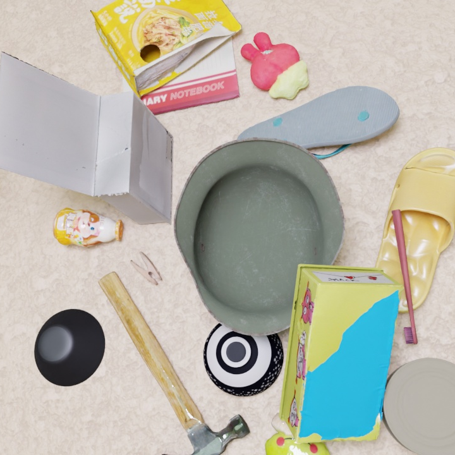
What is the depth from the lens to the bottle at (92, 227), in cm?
96.0
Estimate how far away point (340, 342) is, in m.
0.712
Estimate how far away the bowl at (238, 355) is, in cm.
84.7
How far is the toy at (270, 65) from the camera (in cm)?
98.4
